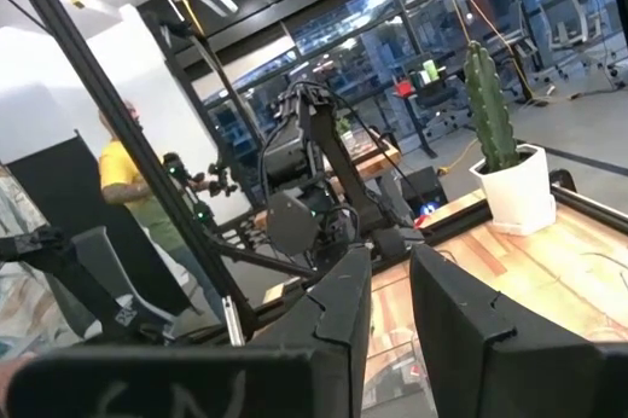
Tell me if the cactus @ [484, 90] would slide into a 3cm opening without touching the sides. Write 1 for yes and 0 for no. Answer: 0
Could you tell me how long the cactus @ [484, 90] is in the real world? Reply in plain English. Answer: Probably 23.7cm.
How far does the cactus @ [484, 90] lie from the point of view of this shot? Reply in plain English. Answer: 69.7cm.
